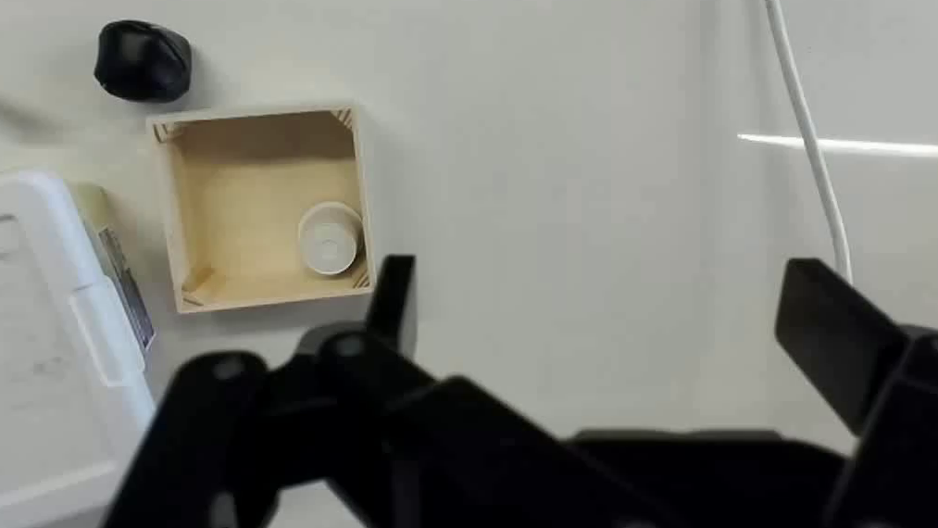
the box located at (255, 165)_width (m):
0.141
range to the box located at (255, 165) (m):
0.504
